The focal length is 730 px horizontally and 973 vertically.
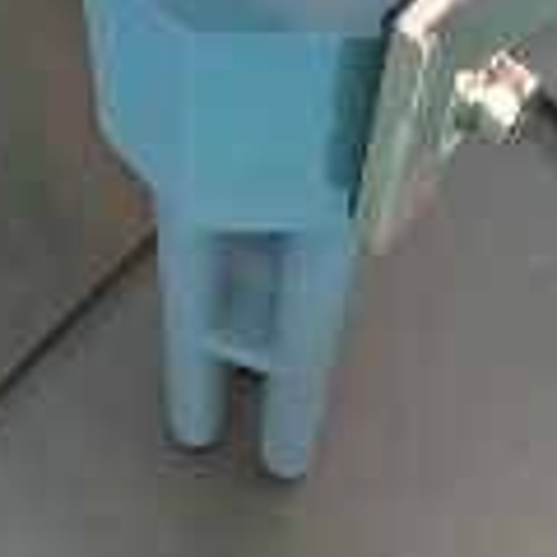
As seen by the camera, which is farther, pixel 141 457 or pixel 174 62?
pixel 141 457

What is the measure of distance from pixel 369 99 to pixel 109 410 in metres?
0.151

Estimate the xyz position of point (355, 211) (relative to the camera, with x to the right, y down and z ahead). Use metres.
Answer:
(0.016, -0.011, 0.161)

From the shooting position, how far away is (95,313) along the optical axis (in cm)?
27.1

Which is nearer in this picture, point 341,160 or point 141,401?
point 341,160

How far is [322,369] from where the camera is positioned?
0.215 metres

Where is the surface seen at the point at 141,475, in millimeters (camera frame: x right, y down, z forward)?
(-47, 50, 248)

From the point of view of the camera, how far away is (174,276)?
204 millimetres

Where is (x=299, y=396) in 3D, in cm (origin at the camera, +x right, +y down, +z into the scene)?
(0.6, 2.6, 22.1)

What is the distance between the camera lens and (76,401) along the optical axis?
25.5cm

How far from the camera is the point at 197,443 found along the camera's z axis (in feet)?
0.809

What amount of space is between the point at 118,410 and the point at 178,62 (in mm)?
146

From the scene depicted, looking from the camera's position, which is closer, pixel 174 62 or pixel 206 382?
pixel 174 62

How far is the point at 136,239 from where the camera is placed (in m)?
0.274

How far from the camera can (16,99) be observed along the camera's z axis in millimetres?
240

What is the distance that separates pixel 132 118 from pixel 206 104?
0.076ft

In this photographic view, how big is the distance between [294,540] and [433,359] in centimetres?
7.6

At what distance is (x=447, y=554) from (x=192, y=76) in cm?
16.8

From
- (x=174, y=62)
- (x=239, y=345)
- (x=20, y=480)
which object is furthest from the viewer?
(x=20, y=480)

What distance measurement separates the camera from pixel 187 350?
0.222 m

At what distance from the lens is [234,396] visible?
0.867ft

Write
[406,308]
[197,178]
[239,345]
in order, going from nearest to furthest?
[197,178] < [239,345] < [406,308]

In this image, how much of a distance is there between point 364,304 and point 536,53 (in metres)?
0.128
